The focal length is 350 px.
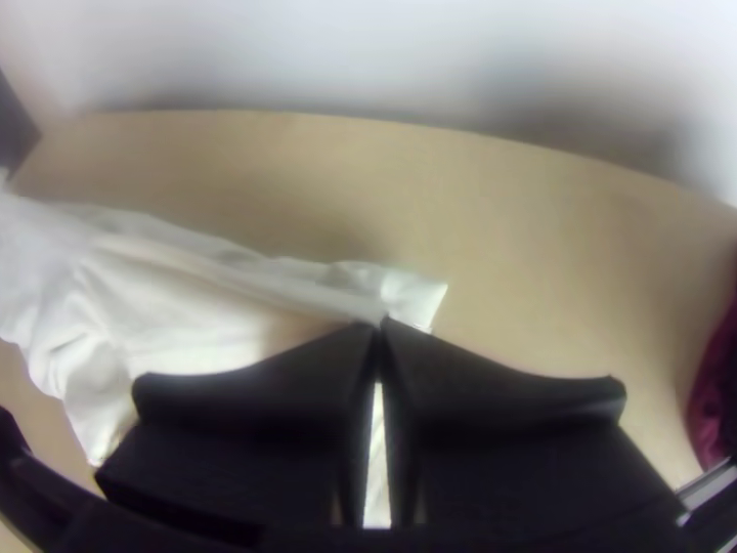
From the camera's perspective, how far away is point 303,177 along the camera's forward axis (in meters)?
0.253

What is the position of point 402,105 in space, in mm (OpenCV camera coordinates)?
(40, -203, 384)

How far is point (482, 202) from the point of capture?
0.223m

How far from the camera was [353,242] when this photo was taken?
8.71 inches

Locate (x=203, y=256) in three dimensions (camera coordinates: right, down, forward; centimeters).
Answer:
(-11.0, -1.1, 21.5)

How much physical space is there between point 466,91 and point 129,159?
38.5cm

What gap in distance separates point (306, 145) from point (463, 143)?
0.126m

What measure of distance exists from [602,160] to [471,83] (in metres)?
0.193

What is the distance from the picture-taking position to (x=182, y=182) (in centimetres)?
27.2

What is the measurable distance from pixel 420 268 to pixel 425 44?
0.826ft

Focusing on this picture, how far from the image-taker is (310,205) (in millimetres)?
239

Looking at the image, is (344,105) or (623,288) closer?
(623,288)

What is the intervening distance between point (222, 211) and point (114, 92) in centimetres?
55.8

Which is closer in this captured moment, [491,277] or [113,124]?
[491,277]

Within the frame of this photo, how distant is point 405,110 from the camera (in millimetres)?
388

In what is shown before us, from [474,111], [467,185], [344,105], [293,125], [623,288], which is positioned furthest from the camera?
[344,105]

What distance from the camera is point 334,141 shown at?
268mm

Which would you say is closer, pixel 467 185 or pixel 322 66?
pixel 467 185

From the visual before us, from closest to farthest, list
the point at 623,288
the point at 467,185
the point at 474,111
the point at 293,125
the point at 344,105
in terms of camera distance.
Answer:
the point at 623,288 → the point at 467,185 → the point at 293,125 → the point at 474,111 → the point at 344,105

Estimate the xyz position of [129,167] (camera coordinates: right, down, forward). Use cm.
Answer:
(-25.8, -10.7, 29.9)

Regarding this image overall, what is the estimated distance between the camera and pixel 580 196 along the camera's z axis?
21.5 cm

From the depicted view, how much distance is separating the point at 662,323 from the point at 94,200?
0.504 metres

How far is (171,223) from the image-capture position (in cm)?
24.9
